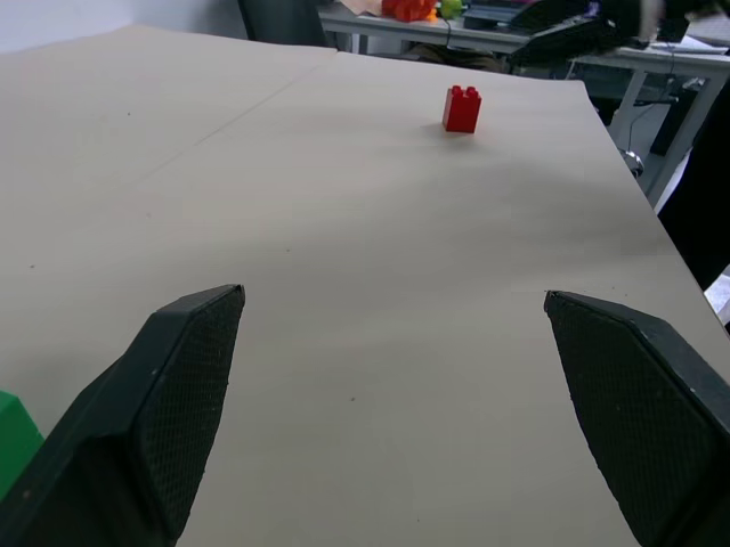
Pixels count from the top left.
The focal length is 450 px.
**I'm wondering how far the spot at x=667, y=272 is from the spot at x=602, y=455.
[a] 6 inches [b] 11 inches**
[b]

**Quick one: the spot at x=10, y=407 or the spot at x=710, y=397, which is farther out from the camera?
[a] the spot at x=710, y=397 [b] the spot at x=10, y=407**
[b]

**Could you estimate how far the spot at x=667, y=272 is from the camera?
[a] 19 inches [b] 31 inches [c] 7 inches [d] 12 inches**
[d]

